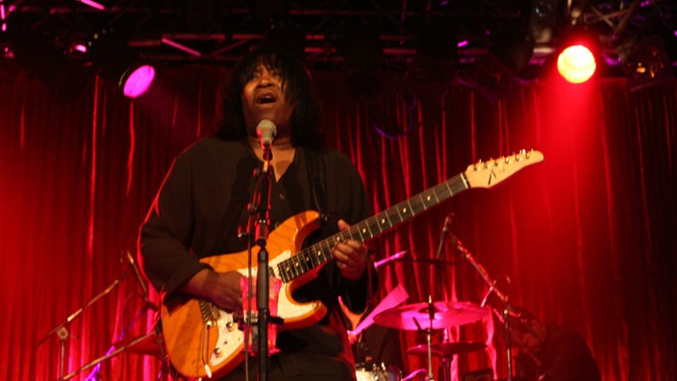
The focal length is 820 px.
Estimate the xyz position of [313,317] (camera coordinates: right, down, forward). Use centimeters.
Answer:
(-9, 46, 302)

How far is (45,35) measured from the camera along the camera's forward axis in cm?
786

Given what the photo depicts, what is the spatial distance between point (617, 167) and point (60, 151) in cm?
638

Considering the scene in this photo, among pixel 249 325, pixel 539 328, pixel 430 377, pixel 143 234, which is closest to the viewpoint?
pixel 249 325

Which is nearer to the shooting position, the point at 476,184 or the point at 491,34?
the point at 476,184

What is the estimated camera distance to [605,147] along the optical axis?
9609 mm

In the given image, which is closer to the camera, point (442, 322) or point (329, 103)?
point (442, 322)

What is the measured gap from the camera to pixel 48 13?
792 cm

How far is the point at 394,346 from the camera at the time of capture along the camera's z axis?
26.7 ft

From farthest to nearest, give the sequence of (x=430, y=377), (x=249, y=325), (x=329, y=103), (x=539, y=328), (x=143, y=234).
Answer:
(x=329, y=103) > (x=539, y=328) > (x=430, y=377) > (x=143, y=234) > (x=249, y=325)

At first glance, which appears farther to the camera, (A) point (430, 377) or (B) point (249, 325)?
(A) point (430, 377)

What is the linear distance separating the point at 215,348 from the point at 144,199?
6.35 metres

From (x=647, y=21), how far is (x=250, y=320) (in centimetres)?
664

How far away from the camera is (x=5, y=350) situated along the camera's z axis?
28.6 ft

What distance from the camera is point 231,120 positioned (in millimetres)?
3746

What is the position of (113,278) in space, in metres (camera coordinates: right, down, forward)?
(-2.44, 0.96, 8.96)

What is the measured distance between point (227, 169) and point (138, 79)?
4.93 meters

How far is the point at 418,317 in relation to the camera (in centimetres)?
672

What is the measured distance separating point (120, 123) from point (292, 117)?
6.08 meters

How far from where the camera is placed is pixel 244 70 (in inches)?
151

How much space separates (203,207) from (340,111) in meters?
6.30

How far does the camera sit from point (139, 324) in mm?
8773

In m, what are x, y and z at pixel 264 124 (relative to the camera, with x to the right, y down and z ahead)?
(-0.28, -0.25, 3.09)
